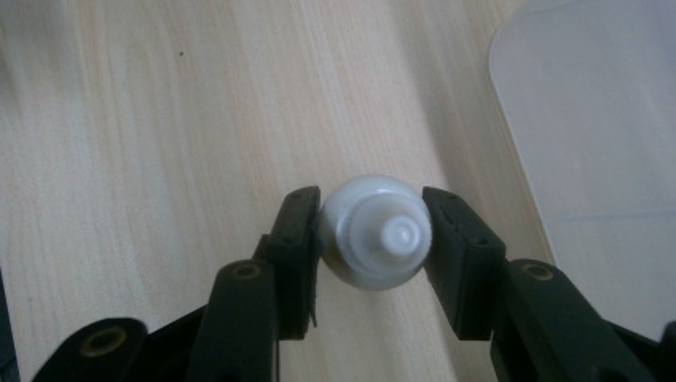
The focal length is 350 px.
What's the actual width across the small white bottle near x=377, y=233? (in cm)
2.7 centimetres

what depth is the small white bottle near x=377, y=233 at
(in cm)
7.7 centimetres

